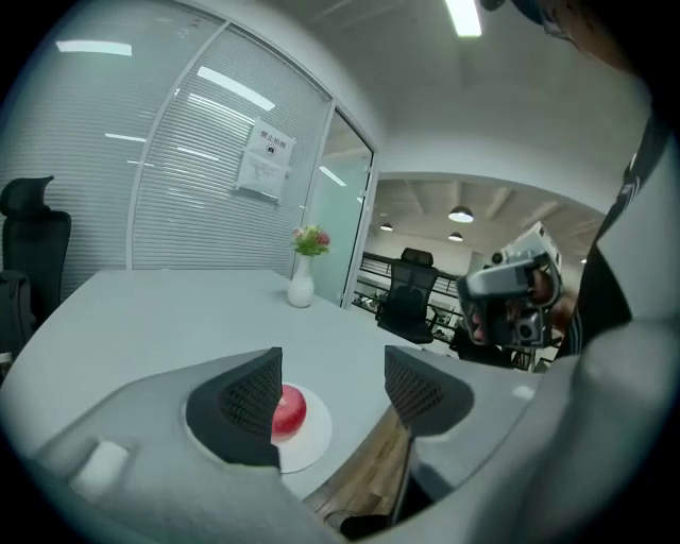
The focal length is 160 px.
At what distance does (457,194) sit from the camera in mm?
3348

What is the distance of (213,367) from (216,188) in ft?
3.48

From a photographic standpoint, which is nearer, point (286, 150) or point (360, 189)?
point (286, 150)

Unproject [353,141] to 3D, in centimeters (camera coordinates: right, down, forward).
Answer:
(17.5, -157.2, 164.4)

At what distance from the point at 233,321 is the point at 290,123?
53.05 inches

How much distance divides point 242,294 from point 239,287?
0.293 feet

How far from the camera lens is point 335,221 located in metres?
1.81

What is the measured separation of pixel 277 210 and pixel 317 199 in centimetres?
57.3

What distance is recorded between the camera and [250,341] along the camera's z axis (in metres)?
0.35

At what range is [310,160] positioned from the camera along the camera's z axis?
1.17 metres

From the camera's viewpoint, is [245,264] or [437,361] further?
[245,264]

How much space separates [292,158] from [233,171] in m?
0.47

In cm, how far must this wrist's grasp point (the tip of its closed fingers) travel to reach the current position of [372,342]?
41.0

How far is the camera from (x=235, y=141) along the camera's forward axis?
70.4cm

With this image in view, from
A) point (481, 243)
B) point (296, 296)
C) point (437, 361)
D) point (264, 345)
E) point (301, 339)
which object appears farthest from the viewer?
point (481, 243)

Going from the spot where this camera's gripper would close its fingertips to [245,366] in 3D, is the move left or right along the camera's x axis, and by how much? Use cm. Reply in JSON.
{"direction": "left", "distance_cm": 5.0}

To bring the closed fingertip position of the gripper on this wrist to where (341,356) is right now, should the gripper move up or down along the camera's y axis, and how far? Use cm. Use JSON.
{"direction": "down", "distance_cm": 16.5}

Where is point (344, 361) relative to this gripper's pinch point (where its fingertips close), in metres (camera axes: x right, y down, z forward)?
(0.006, 0.171, 0.251)

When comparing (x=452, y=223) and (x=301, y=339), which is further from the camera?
(x=452, y=223)

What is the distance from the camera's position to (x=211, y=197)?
0.72 m

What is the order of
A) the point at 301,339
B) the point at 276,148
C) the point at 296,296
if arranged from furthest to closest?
the point at 276,148, the point at 296,296, the point at 301,339

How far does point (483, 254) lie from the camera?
380.1cm

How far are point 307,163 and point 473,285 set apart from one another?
141.1 cm

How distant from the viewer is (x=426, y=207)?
13.966 ft

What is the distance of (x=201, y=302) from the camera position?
17.46 inches

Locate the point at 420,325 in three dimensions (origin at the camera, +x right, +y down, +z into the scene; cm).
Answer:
(78.0, 53.1, 139.9)

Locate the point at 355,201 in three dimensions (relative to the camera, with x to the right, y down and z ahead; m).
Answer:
(0.215, -0.902, 1.985)
